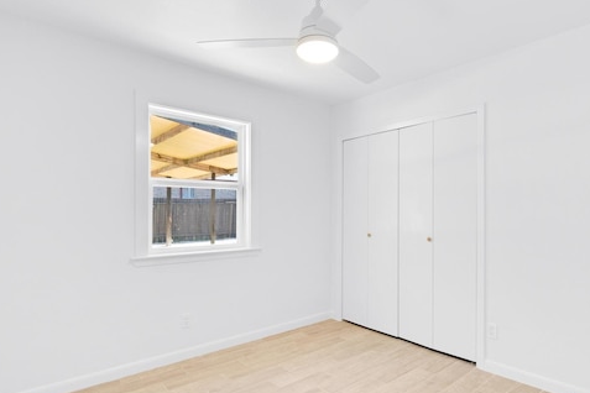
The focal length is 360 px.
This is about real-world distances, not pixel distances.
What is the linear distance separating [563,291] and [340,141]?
256 cm

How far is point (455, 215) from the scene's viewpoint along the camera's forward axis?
9.54 ft

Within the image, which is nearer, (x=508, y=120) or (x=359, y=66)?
(x=359, y=66)

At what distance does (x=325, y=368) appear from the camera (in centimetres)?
277

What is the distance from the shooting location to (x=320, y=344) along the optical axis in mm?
3290

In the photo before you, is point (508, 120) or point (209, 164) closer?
point (508, 120)

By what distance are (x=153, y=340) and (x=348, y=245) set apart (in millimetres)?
2103

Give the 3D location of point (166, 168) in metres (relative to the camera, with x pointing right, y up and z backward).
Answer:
(-1.09, 0.23, -3.21)

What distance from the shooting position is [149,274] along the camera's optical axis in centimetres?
292

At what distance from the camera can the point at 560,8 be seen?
2053 millimetres

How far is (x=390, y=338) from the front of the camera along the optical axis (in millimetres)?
3409

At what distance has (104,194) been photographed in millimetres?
2754

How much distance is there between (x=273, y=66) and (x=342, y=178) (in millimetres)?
1487

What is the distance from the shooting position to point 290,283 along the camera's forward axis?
12.3 ft

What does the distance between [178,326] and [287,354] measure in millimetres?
949

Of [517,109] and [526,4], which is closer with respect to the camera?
[526,4]

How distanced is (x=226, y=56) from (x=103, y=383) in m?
2.62

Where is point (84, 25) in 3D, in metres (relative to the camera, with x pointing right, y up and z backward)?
(-1.37, 1.13, -2.55)

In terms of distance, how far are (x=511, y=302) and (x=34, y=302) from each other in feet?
10.9

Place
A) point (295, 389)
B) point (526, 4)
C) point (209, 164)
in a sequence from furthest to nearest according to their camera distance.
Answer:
point (209, 164) > point (295, 389) > point (526, 4)

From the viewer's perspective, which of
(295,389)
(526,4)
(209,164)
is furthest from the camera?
(209,164)

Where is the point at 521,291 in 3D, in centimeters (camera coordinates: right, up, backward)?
(167, -70, -245)

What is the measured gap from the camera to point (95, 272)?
106 inches
